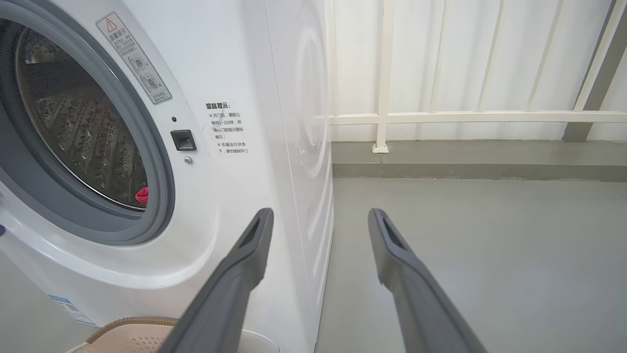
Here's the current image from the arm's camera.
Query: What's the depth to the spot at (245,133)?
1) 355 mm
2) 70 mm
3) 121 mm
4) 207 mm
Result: 4
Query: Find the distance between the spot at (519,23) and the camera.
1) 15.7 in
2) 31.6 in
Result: 2
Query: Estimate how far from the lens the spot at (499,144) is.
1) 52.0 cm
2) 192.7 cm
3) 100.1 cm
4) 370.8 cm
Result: 3
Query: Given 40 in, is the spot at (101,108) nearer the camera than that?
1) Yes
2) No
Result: 1
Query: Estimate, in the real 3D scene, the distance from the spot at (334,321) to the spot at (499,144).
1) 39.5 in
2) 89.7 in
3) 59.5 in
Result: 1
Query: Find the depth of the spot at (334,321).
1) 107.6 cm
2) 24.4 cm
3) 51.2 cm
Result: 3
